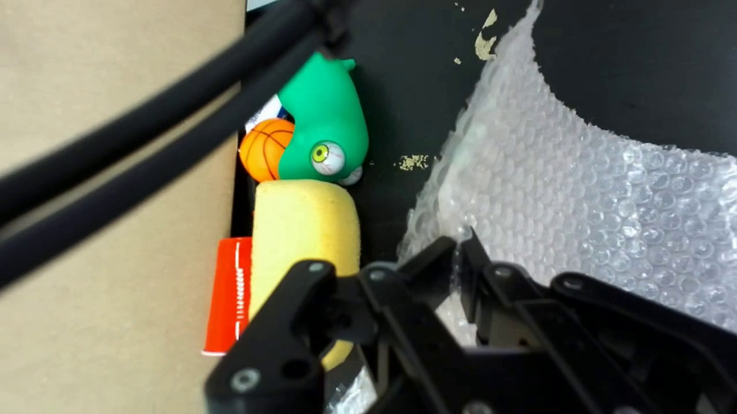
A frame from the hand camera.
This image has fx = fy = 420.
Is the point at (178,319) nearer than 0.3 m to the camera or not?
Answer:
No
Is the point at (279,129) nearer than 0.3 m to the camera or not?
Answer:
No
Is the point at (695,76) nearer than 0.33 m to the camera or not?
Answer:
Yes
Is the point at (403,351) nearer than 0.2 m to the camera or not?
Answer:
Yes
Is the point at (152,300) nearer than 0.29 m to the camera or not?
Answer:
No
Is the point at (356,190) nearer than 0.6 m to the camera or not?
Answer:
Yes
